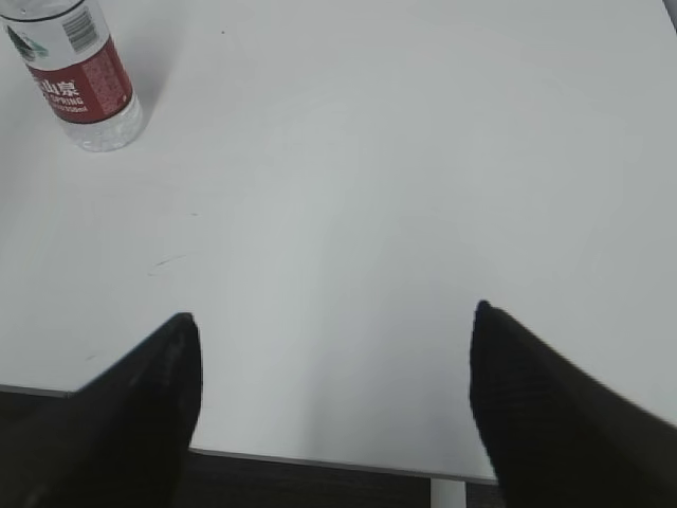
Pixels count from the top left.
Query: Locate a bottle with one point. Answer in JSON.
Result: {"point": [79, 73]}
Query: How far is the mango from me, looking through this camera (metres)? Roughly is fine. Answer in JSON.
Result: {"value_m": null}
